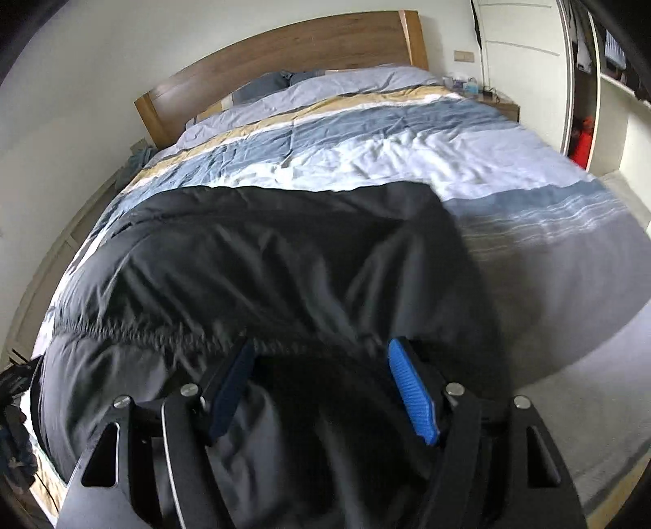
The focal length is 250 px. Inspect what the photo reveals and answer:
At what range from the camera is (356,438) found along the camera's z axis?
91 millimetres

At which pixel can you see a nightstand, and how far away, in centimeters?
(501, 103), 90.8 centimeters

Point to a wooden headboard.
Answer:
(285, 45)

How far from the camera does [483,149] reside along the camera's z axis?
403 millimetres

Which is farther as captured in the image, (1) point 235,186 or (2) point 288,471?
(1) point 235,186

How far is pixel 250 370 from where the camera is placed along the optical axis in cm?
10.4

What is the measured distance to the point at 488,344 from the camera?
0.109 meters

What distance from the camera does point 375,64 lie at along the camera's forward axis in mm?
1051

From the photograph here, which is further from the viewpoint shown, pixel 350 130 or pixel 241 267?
pixel 350 130

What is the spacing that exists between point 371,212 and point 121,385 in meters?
0.209

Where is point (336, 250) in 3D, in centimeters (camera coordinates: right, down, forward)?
(0.8, -1.4, 13.9)

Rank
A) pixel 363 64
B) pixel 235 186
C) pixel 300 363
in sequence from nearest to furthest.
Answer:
pixel 300 363
pixel 235 186
pixel 363 64

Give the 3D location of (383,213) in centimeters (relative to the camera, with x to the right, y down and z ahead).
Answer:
(4.7, -4.6, 18.3)

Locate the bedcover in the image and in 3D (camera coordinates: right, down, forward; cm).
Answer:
[407,134], at (20.2, -33.2, 50.3)

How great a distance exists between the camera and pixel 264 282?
12.9 cm

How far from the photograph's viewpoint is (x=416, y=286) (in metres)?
0.125

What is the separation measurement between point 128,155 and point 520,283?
222.2 centimetres

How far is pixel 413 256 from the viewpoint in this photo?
5.37 inches

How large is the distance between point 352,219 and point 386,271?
4.8cm

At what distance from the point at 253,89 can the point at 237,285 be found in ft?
4.717
